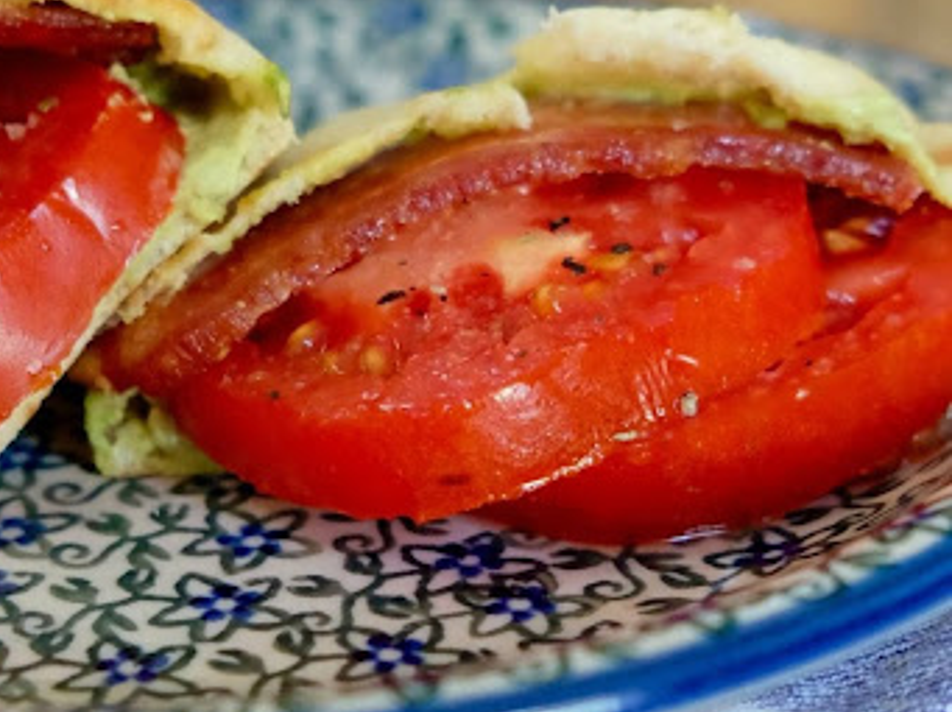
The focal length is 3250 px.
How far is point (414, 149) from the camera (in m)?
0.33
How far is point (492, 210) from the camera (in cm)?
32.7
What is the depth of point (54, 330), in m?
0.32
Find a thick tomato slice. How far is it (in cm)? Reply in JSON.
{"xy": [512, 339], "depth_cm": 31.5}
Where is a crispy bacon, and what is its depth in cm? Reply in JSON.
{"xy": [462, 180], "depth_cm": 32.5}
